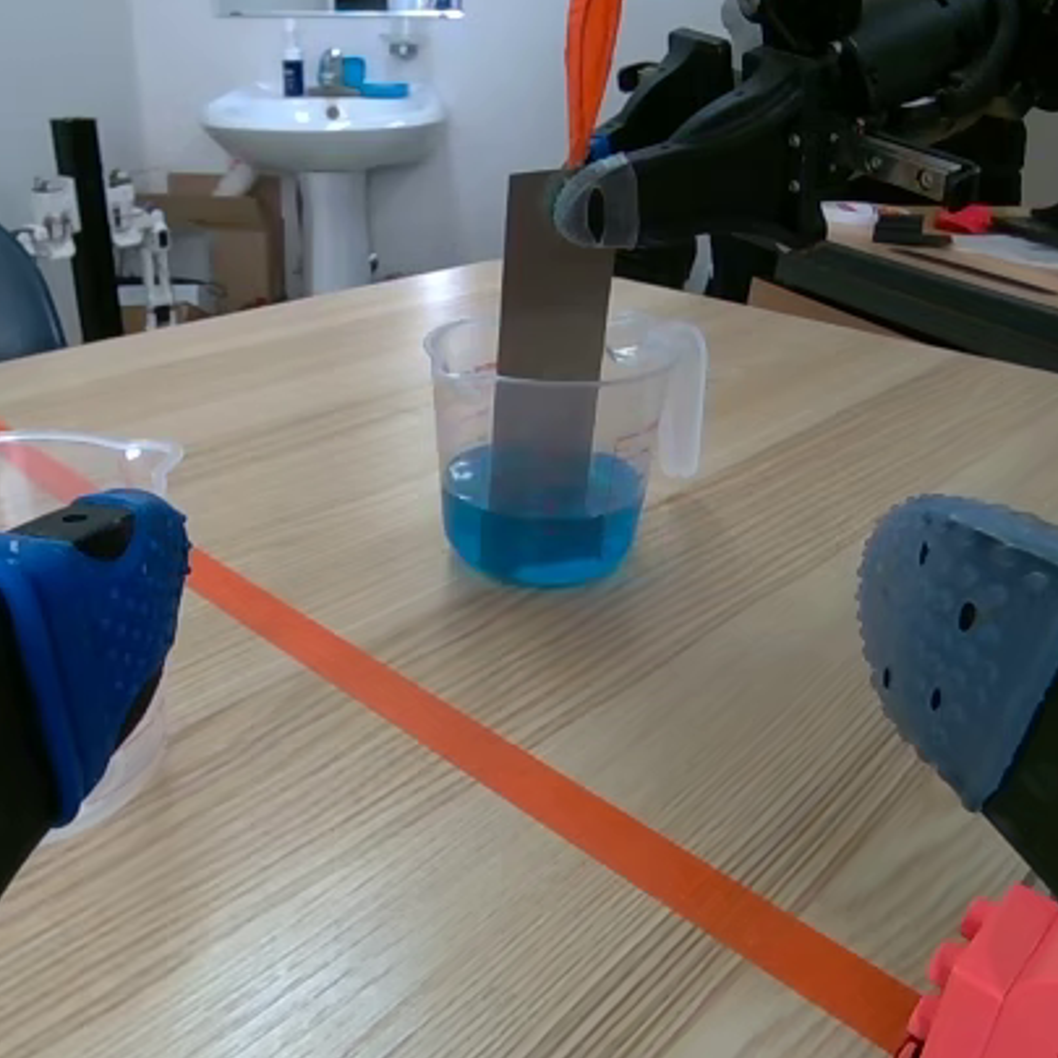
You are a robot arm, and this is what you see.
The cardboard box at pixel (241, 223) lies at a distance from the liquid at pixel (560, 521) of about 239 cm.
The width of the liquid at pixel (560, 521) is 7 cm.
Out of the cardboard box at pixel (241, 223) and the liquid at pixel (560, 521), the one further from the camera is the cardboard box.
